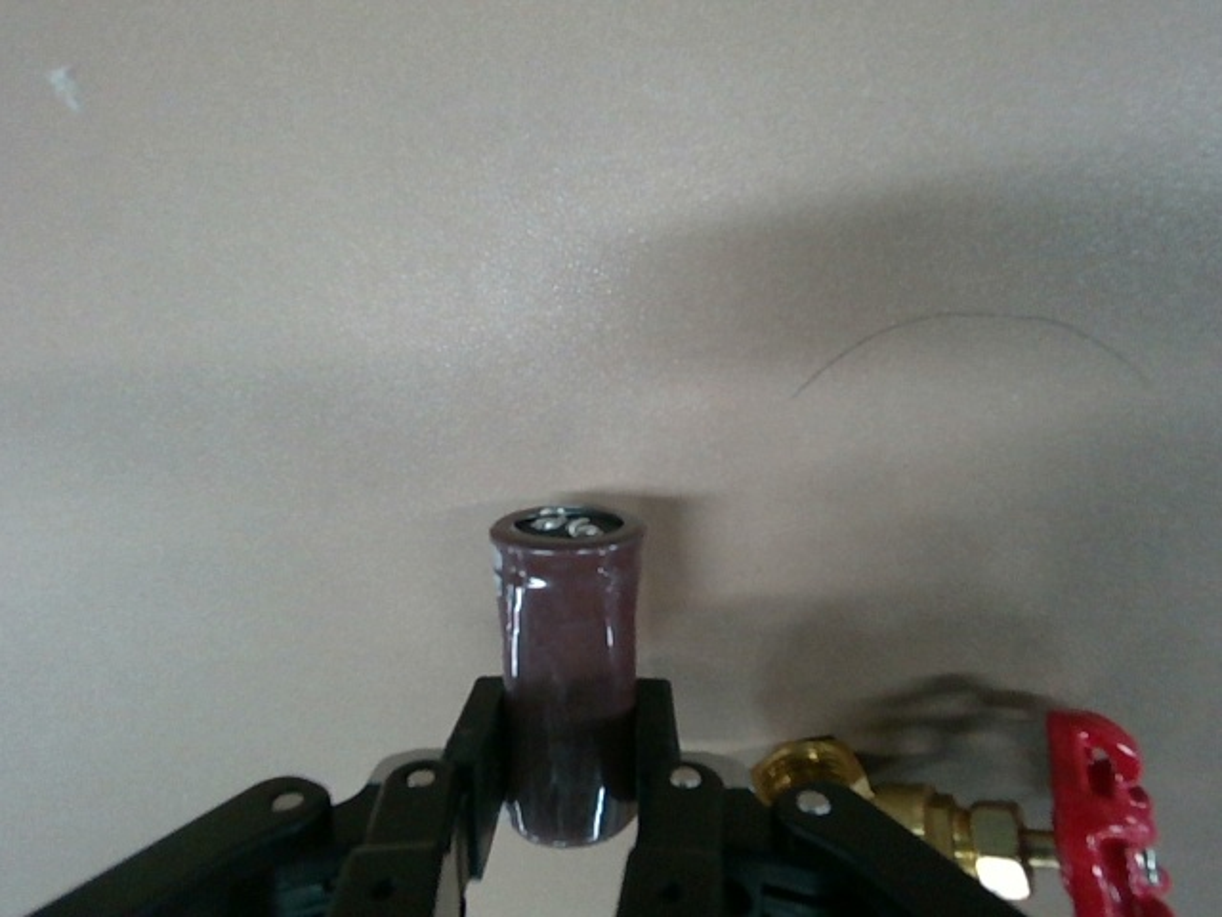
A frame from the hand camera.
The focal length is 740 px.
Of the two ends of the x-interval covering the red valve and the electrolytic capacitor, which, right or left, is set by the electrolytic capacitor?
1. right
2. left

2

To swap the red valve and the electrolytic capacitor, which way should someone at the camera slide the red valve, left or right?
1. right
2. left

2

For a loop over y counting down from height-1 in top-left-origin pixel coordinates, which is reached first, the electrolytic capacitor or the red valve?
1. the red valve
2. the electrolytic capacitor

1

Scrolling through this picture from its upper end, which of the red valve or the electrolytic capacitor do you come across first?
1. the red valve
2. the electrolytic capacitor

2

